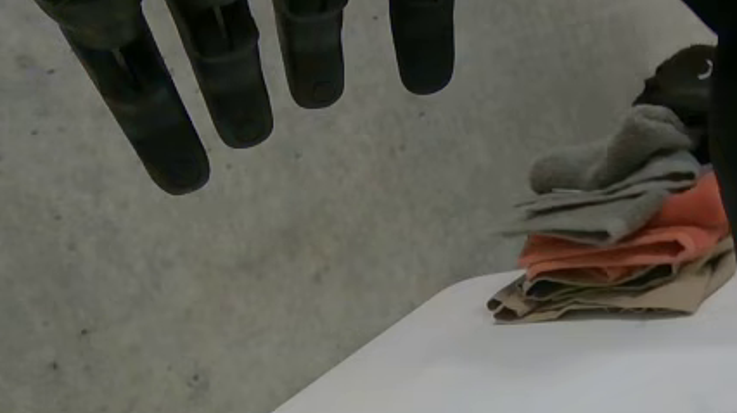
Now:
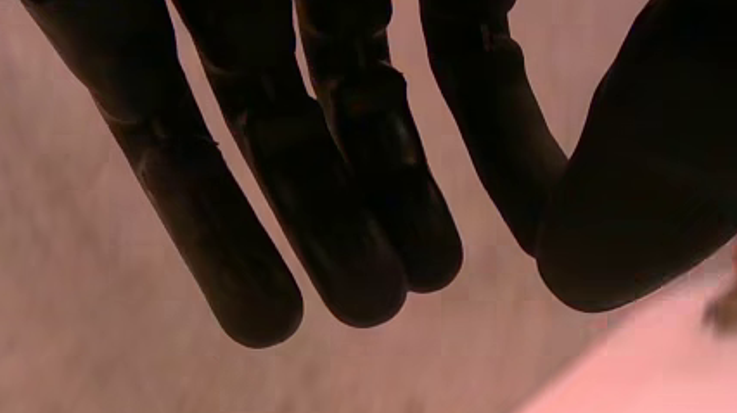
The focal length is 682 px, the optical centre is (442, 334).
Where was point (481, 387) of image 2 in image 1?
[273, 360]
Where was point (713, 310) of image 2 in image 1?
[496, 297]
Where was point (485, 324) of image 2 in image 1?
[282, 297]
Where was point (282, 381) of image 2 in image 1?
[52, 339]
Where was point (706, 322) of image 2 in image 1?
[489, 313]
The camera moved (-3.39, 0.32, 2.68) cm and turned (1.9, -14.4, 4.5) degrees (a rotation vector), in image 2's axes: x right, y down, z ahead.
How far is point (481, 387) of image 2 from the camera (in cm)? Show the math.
Match in image 1: (273, 360)
Lens distortion: small
Corrected for the turn = (273, 360) rotated by (-1.9, 14.4, -4.5) degrees = (451, 388)
Shift in x = 451 - 481 = -30 px
Pixels from centre = 451 - 442 = 9 px
Depth = (focal length * move right - pixels from centre * move ahead) / shift = (682 * (-3.39) - 9 * 2.68) / (-30) = (-2311.98 - 24.12) / (-30) = -2336.1 / (-30) = 77.9 cm
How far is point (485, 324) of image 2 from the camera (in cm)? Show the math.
Match in image 1: (282, 297)
Lens distortion: small
Corrected for the turn = (282, 297) rotated by (-1.9, 14.4, -4.5) degrees = (455, 326)
Shift in x = 455 - 485 = -30 px
Pixels from centre = 455 - 442 = 13 px
Depth = (focal length * move right - pixels from centre * move ahead) / shift = (682 * (-3.39) - 13 * 2.68) / (-30) = (-2311.98 - 34.84) / (-30) = -2346.82 / (-30) = 78.2 cm
